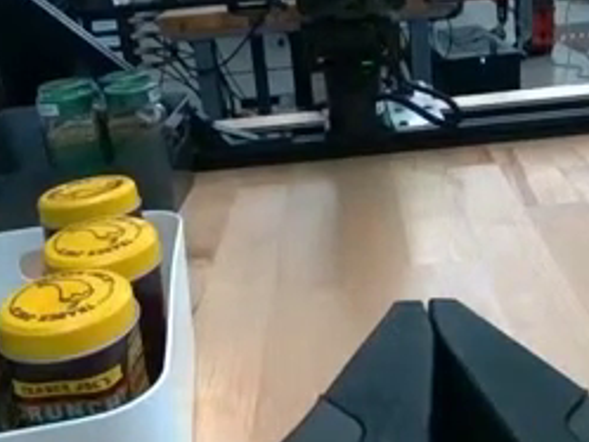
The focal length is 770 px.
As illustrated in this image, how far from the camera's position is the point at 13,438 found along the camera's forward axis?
0.270 meters

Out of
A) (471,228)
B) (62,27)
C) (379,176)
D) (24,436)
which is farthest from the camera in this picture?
(62,27)

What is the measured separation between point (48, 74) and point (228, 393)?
496 millimetres

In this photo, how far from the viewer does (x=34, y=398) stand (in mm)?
290

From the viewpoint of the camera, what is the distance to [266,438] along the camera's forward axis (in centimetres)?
36.1

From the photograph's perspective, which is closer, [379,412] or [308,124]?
[379,412]

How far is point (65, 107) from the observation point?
0.634 meters

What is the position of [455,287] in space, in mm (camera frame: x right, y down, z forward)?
(100, 41, 473)

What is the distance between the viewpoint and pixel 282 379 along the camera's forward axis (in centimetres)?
40.4

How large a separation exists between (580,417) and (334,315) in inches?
15.31

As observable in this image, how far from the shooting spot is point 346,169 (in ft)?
2.296

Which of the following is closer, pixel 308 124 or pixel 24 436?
pixel 24 436

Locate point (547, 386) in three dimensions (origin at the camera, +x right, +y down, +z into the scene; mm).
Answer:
(25, 17, 76)

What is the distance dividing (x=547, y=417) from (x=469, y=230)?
48.5 cm

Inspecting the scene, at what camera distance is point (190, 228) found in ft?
1.993

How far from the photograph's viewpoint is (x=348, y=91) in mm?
729

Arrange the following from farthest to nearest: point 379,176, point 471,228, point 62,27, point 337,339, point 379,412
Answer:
point 62,27, point 379,176, point 471,228, point 337,339, point 379,412

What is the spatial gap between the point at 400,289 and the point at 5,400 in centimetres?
25.1

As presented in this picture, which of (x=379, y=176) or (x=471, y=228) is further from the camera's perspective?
(x=379, y=176)

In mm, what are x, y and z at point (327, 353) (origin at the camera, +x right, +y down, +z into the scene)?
(19, 72, 420)

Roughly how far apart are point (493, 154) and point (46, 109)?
0.388 meters

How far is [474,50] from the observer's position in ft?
7.566

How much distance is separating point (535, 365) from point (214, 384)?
339 mm
